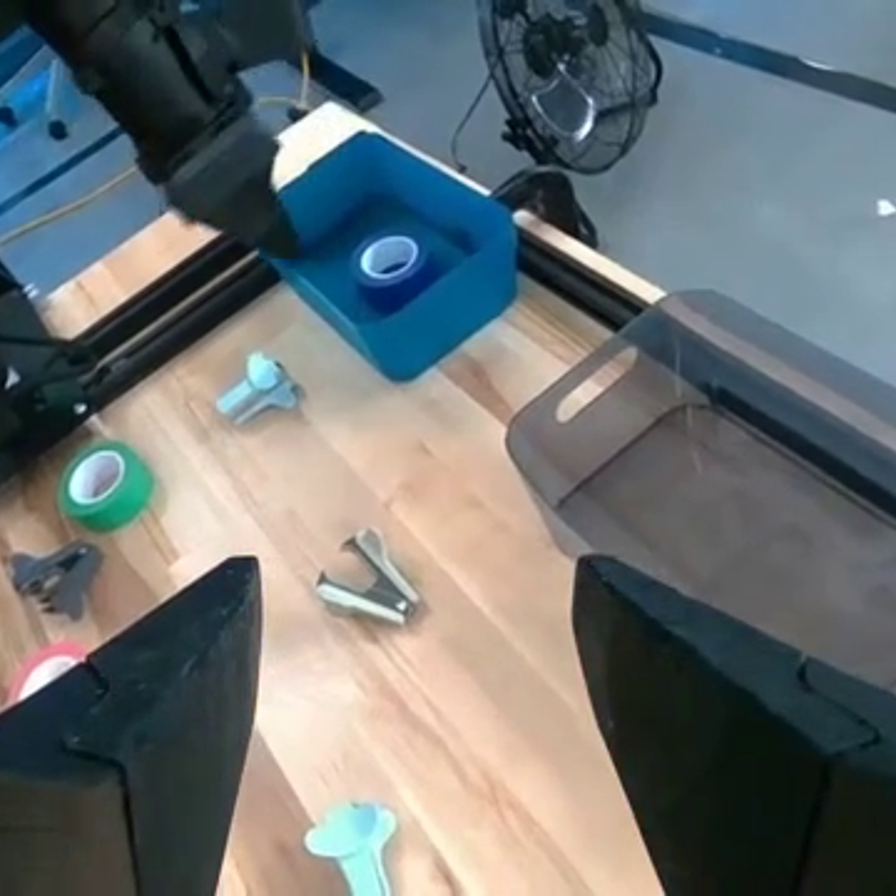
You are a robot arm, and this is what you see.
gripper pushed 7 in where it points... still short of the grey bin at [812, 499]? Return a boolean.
true
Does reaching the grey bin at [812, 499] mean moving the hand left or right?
right
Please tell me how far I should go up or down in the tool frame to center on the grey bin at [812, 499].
4.4 in down
